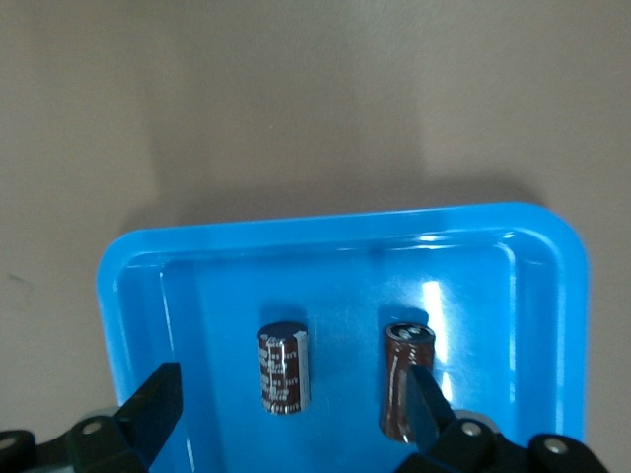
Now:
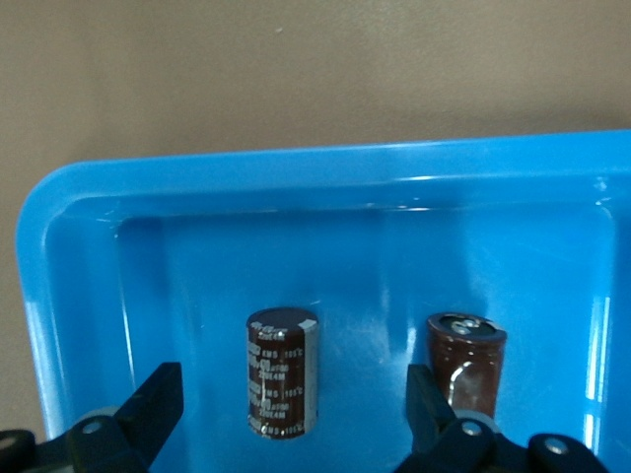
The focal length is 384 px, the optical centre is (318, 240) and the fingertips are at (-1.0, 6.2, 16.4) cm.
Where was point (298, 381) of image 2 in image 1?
[294, 374]
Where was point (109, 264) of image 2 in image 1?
[157, 294]
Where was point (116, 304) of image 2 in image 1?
[163, 321]
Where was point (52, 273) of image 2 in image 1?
[121, 304]
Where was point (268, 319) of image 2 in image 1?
[272, 332]
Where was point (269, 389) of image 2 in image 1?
[275, 380]
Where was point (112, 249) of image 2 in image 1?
[159, 284]
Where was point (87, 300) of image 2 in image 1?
[143, 320]
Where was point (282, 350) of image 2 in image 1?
[282, 353]
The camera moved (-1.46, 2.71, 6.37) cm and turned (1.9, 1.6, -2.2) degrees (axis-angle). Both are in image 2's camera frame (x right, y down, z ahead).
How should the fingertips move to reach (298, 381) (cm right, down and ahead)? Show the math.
In image 1: (294, 374)
Lens distortion: small
With the camera's turn undone = (294, 374) rotated by (-1.9, -1.6, 2.2) degrees = (277, 388)
Disparity in x = 277 − 298 = -21 px
Pixels from centre = 277 − 318 = -41 px
Depth = (focal length × move right − pixels from centre × move ahead) ÷ disparity = (384 × (-1.46) − (-41) × 6.37) ÷ (-21) = (-560.64 − (-261.17)) ÷ (-21) = -299.47 ÷ (-21) = 14.3 cm
Right of the camera = (x − centre x) × depth ÷ focal length = (298 − 318) × 14.3 ÷ 384 = -0.7 cm
Down from the camera = (y − centre y) × depth ÷ focal length = (381 − 240) × 14.3 ÷ 384 = 5.3 cm
From the fingertips = (right, down, depth) − fingertips = (-0.7, 5.3, 14.3) − (-1.0, 6.2, 16.4) = (0.3, -0.9, -2.1) cm
Between the fingers? maybe
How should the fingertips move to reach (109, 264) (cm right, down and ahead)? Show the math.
In image 1: (157, 294)
Lens distortion: small
With the camera's turn undone = (157, 294) rotated by (-1.9, -1.6, 2.2) degrees = (141, 301)
Disparity in y = 301 − 264 = 37 px
Pixels from centre = 301 − 240 = 61 px
Depth = (focal length × move down − pixels from centre × move ahead) ÷ disparity = (384 × 2.71 − 61 × 6.37) ÷ 37 = (1040.64 − 388.57) ÷ 37 = 652.07 ÷ 37 = 17.6 cm
Right of the camera = (x − centre x) × depth ÷ focal length = (109 − 318) × 17.6 ÷ 384 = -9.6 cm
Down from the camera = (y − centre y) × depth ÷ focal length = (264 − 240) × 17.6 ÷ 384 = 1.1 cm
From the fingertips = (right, down, depth) − fingertips = (-9.6, 1.1, 17.6) − (-1.0, 6.2, 16.4) = (-8.6, -5.1, 1.2) cm
Between the fingers? no
